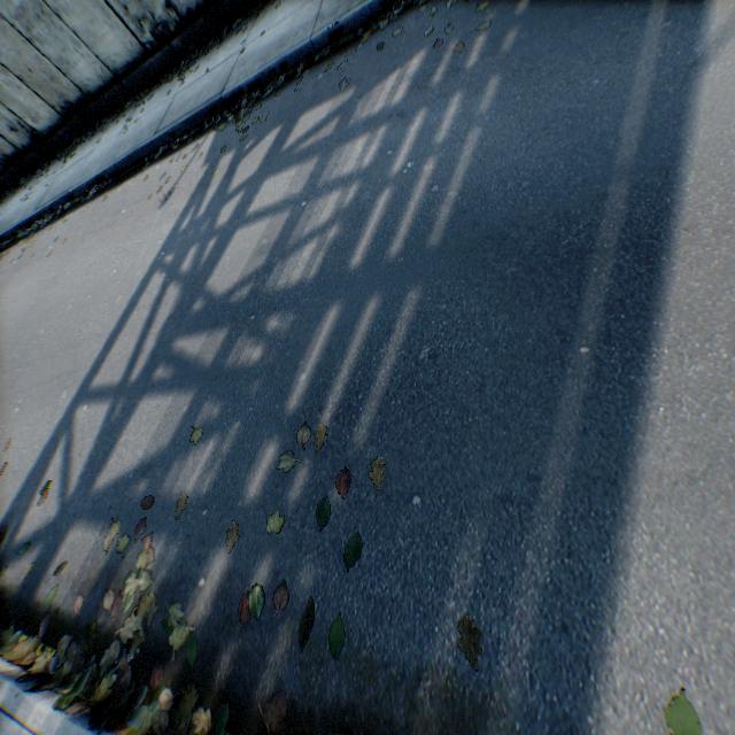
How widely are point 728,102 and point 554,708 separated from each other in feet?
10.8

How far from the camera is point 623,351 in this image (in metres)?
1.86

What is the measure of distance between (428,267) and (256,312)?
1.68 meters

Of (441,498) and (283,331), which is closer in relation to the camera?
(441,498)

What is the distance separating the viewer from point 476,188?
2.82m

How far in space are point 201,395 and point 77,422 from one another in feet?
6.52

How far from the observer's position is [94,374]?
14.5ft

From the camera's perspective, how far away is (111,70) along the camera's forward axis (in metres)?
8.73

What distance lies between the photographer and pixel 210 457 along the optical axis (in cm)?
291

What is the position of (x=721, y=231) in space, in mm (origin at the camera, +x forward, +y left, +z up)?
(1891, -1823, 700)

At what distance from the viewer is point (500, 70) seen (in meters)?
3.30

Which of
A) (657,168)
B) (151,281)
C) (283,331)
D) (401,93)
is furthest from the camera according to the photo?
(151,281)

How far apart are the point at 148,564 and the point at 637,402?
334cm

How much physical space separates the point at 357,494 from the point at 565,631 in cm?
116

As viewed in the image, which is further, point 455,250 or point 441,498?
point 455,250

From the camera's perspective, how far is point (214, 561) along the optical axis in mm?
2475

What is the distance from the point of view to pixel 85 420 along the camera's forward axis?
4055mm

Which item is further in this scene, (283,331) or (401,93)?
(401,93)

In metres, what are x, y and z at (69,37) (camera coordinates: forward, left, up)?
(8.20, 6.65, 7.36)

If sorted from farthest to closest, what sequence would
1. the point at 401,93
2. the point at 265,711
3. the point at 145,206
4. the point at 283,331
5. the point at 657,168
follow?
the point at 145,206 > the point at 401,93 > the point at 283,331 > the point at 657,168 > the point at 265,711

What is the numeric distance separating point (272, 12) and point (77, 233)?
568 centimetres

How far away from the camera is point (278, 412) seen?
2.78 meters

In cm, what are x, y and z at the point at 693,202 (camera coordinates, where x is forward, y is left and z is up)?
(202, -179, 90)
